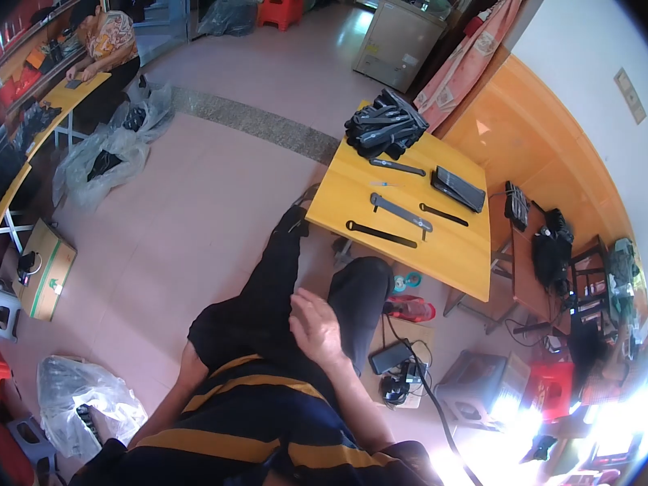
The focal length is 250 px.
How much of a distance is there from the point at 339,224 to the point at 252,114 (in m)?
1.122

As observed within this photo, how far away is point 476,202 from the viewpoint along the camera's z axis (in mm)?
702

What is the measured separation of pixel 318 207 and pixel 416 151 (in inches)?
17.73

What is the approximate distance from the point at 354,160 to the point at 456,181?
0.342 metres

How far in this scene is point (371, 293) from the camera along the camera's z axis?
53.7cm

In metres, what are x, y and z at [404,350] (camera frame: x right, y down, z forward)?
(0.280, 0.371, 0.774)

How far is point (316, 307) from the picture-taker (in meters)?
0.462

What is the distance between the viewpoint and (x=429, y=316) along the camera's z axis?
88.2 centimetres

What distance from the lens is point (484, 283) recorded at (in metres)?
0.645

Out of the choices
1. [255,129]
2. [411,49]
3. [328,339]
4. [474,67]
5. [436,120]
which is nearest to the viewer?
[328,339]

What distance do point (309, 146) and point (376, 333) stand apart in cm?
103.6

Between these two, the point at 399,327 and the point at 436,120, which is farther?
the point at 436,120

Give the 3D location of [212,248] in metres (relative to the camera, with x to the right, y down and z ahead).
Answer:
(-0.479, 0.025, 1.005)

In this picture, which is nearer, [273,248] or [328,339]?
[328,339]

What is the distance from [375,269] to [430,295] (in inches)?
29.66

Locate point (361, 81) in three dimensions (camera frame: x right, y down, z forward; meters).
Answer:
(0.318, -1.351, 1.760)

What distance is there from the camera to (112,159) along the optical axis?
906 millimetres

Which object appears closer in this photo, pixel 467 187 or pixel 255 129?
pixel 467 187

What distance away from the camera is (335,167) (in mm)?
662

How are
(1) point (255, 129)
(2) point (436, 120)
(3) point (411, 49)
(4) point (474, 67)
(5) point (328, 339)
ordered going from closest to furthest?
1. (5) point (328, 339)
2. (4) point (474, 67)
3. (2) point (436, 120)
4. (1) point (255, 129)
5. (3) point (411, 49)

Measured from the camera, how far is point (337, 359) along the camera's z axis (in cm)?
42.9

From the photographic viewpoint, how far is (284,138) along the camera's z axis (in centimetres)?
129.7

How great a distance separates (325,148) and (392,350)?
109.3 cm
